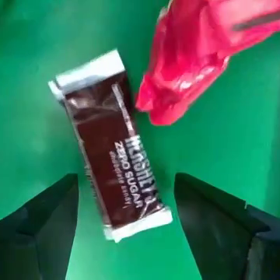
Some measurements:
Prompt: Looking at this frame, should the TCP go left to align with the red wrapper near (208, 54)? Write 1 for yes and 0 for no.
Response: 0

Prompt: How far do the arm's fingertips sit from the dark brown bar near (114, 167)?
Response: 0.011 m

